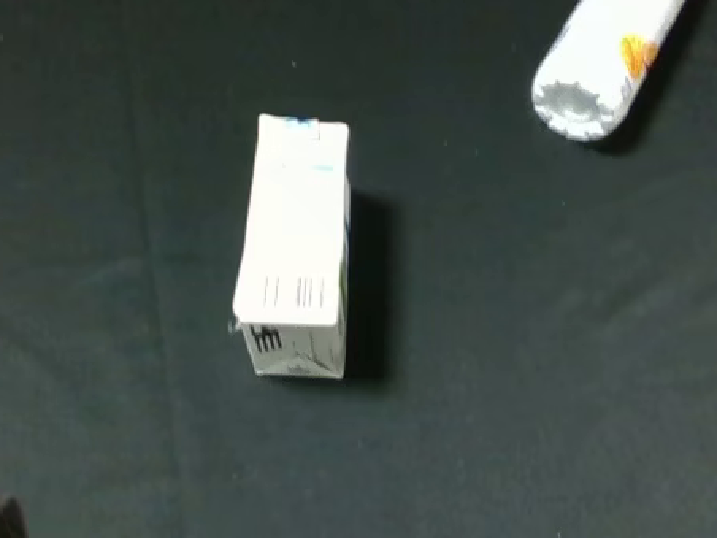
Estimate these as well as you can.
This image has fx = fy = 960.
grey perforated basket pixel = not in view
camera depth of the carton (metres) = 0.408
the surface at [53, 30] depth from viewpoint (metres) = 0.543
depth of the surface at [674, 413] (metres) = 0.443
